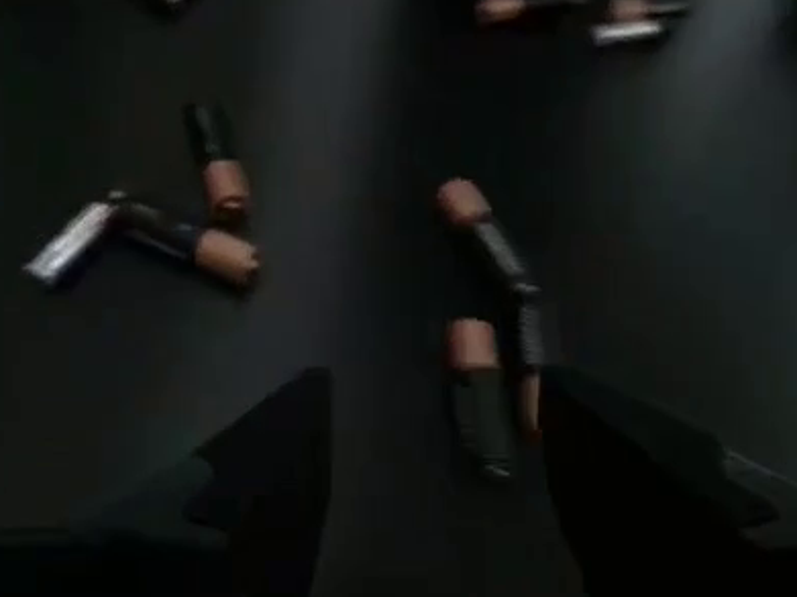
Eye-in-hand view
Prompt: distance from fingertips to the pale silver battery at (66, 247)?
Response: 15.1cm

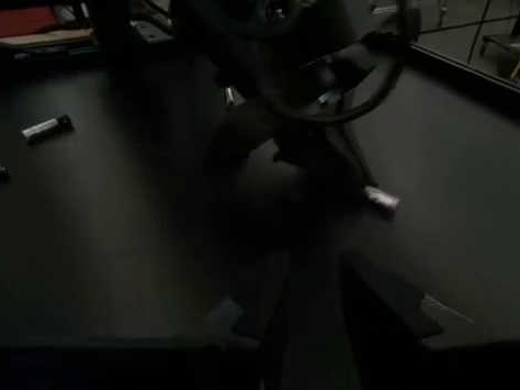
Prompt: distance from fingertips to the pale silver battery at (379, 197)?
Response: 18.4cm

